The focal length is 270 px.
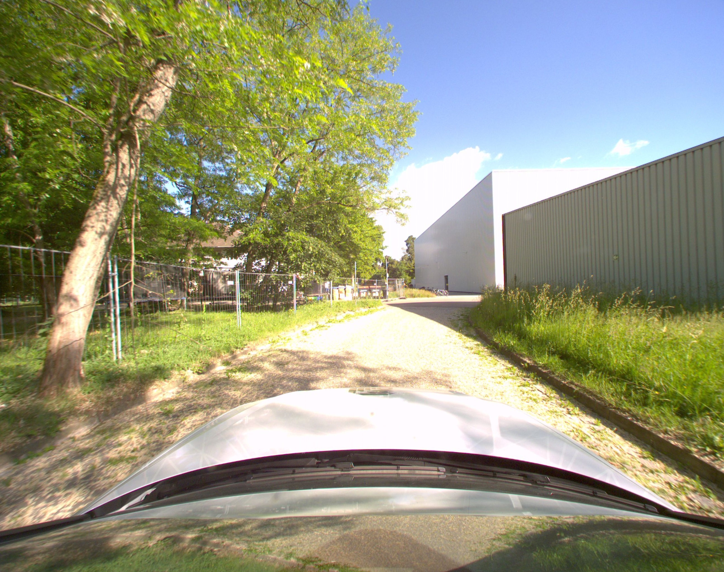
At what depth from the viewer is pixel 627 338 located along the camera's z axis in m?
4.21

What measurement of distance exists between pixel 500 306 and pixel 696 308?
4054 millimetres

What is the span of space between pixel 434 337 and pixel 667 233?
754 cm

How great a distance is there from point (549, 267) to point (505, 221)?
507 centimetres

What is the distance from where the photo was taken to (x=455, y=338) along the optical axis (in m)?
7.61

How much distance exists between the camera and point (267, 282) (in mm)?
13937

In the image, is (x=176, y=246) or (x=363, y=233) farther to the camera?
(x=363, y=233)

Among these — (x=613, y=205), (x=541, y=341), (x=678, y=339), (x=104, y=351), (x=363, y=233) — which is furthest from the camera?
(x=363, y=233)

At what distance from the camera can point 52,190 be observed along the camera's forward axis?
3.20 metres

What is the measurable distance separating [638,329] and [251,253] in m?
13.8

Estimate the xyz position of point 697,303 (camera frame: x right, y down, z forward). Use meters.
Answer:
(7.24, 0.41, 5.94)

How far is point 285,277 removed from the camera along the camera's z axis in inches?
482

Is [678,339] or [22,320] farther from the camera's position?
[22,320]

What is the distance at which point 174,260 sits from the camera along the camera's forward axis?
29.9 feet

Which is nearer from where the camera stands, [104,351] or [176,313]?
[104,351]

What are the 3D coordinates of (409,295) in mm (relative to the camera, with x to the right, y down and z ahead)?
(4807, 1271, 30860)

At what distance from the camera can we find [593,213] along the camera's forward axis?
34.3 ft

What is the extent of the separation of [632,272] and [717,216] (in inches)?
100

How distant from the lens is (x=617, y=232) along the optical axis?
9.50 meters

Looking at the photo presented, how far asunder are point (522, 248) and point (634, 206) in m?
6.30

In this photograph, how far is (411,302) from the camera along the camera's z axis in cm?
2220

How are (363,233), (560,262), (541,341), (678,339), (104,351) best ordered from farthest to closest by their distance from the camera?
(363,233) → (560,262) → (541,341) → (104,351) → (678,339)

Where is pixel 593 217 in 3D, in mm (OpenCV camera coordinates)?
(8736, -2533, 10458)
